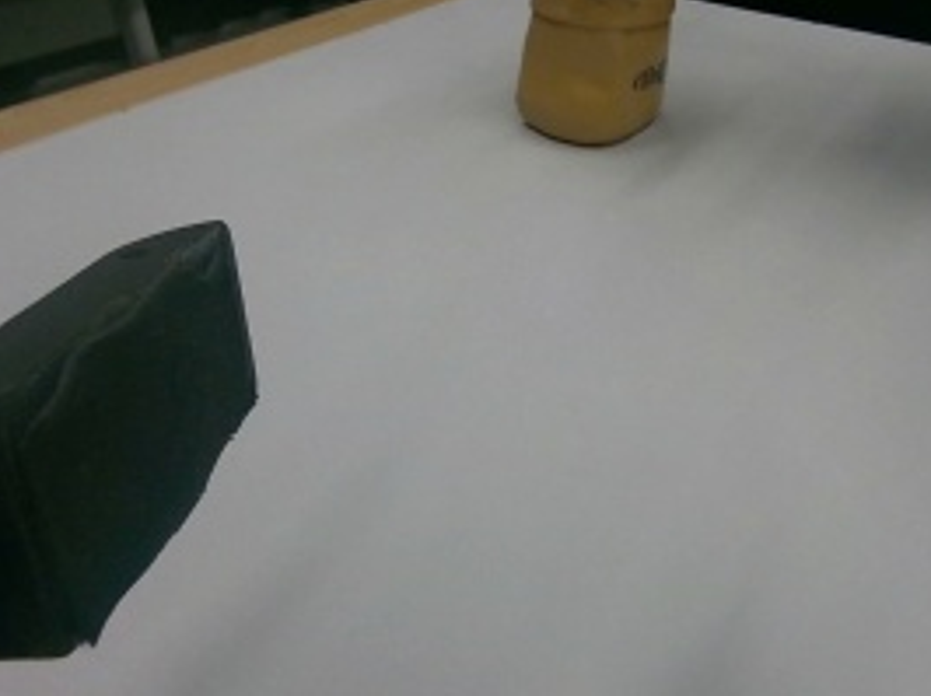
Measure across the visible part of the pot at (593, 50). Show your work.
Actual size ~ 7.1 cm
Edge pixels: (527, 43), (666, 59)
Apparent size = sqrt((666 - 527)**2 + (59 - 43)**2) = 140 px
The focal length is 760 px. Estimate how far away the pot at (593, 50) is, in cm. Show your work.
Distance = focal length * actual size / apparent size = 760 * 7.1 / 140 = 38.5 cm
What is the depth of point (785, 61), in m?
0.524
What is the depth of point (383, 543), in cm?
19.6
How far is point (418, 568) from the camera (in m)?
0.191
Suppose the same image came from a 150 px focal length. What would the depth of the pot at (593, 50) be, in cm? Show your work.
Distance = focal length * actual size / apparent size = 150 * 7.1 / 140 = 7.6 cm
